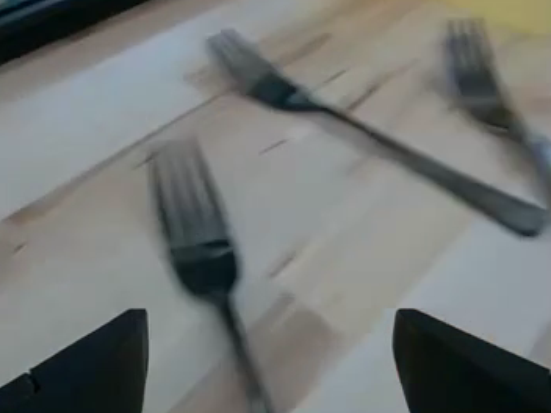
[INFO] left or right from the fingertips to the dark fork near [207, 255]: left
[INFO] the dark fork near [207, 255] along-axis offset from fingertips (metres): 0.08
